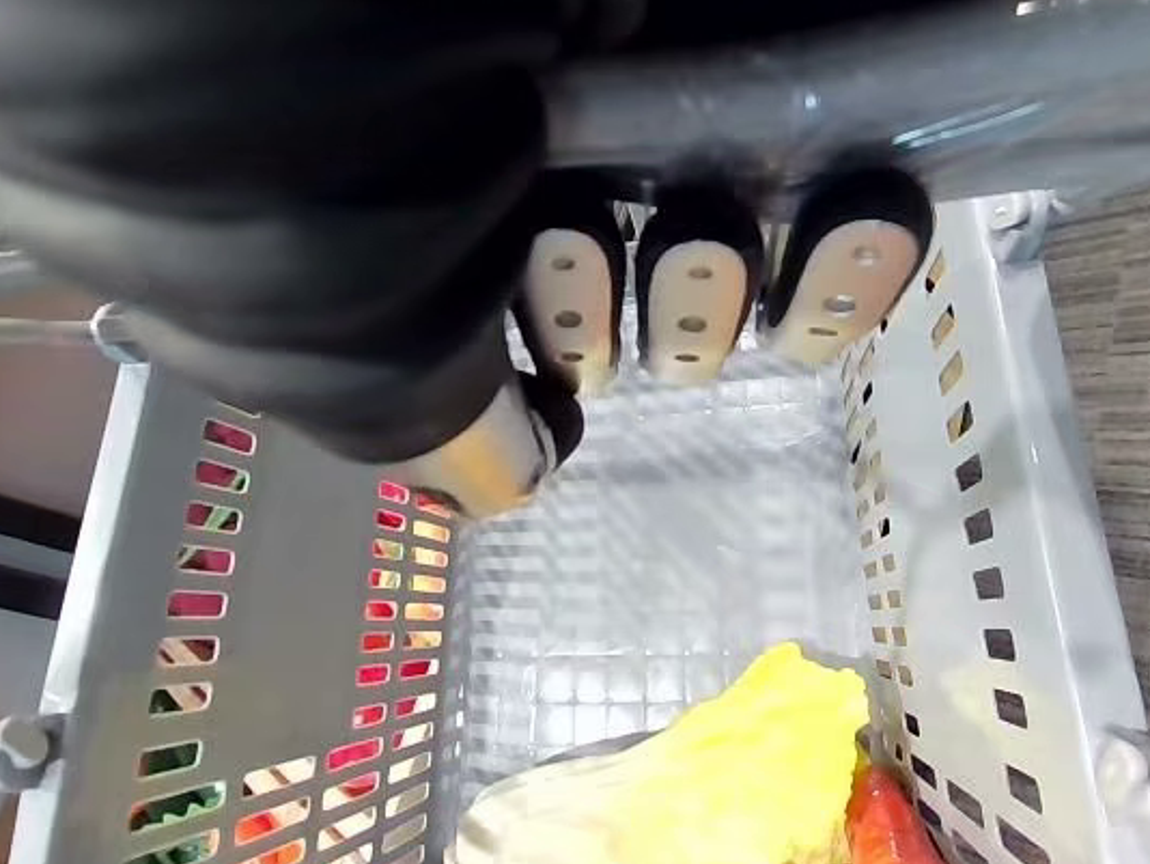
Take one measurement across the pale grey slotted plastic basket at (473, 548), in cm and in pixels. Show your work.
True size ≈ 26.1 cm
Opposite edges: (80, 548), (1103, 548)
Size in the image = 1103 - 80 = 1023 px
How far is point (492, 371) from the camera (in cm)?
8.3
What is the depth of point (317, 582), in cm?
25.3
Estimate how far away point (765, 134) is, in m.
0.075
